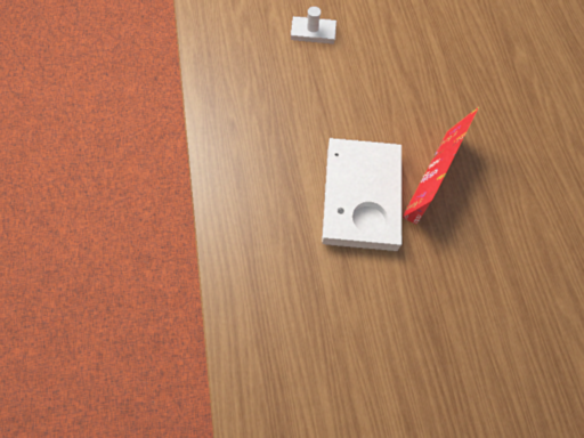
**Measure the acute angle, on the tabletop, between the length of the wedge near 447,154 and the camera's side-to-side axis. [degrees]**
60 degrees

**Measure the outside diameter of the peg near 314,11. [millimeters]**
17 mm

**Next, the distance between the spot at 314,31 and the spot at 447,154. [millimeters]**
268 mm

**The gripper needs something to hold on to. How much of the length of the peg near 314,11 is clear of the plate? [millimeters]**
30 mm

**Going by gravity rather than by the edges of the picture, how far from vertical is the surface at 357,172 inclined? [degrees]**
90 degrees

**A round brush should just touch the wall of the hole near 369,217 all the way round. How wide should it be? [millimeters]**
42 mm

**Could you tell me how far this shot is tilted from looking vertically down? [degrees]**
24 degrees

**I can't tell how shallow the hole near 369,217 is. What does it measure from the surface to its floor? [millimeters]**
14 mm

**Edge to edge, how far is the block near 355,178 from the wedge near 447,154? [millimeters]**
6 mm

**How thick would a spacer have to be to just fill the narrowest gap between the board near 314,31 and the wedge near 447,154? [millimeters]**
204 mm

